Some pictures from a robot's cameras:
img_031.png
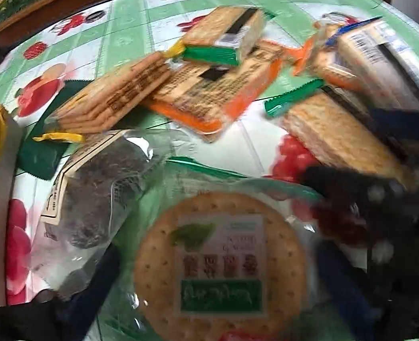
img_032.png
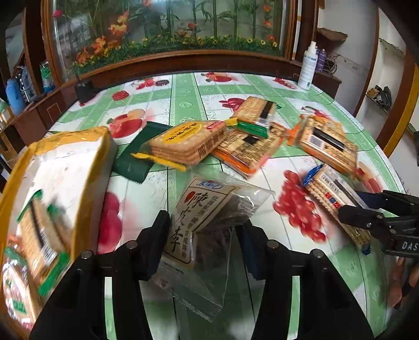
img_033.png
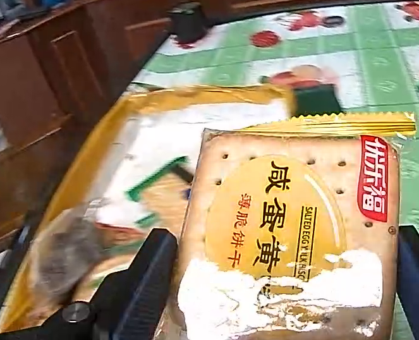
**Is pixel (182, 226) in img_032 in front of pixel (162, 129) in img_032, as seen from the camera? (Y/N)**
Y

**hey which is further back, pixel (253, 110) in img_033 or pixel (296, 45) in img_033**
pixel (296, 45) in img_033

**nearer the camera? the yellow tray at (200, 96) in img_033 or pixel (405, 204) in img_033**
The closer one is pixel (405, 204) in img_033.

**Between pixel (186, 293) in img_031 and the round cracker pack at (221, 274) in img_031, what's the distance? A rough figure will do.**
Looks like 16 mm.

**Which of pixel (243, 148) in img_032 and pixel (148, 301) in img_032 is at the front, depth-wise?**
Pixel (148, 301) in img_032 is closer.

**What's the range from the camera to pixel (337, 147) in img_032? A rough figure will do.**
About 169 mm.

